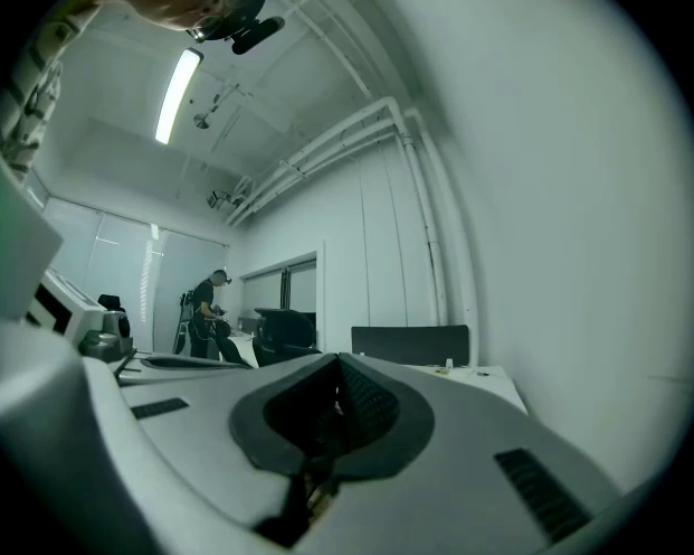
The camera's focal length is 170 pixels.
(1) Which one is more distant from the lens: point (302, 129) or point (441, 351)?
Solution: point (302, 129)
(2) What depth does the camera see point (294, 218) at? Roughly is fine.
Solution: 2.2 metres
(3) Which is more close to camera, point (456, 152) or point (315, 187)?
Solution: point (456, 152)
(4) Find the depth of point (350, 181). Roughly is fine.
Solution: 1.8 metres
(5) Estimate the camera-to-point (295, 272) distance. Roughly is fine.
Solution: 2.3 metres
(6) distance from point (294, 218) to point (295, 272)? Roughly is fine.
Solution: 0.8 metres
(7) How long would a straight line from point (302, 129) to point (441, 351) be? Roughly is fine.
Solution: 3.1 metres
